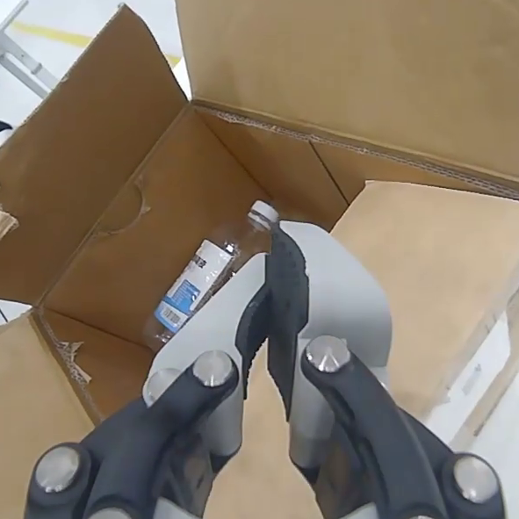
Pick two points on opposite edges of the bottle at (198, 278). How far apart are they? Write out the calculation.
Real span: about 17.6 cm
Edge pixels: (145, 328), (274, 209)
Span in pixels = sqrt((274 - 145)^2 + (328 - 209)^2) = 176 px
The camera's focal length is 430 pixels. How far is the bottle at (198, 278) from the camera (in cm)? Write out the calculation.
Distance from the camera = focal length * real span / span in pixels = 430 * 17.6 / 176 = 43.0 cm
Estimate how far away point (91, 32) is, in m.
2.837
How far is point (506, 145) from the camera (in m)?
0.189
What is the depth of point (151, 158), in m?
0.375
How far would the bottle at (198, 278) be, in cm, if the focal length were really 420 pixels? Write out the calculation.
Distance from the camera = focal length * real span / span in pixels = 420 * 17.6 / 176 = 42.0 cm
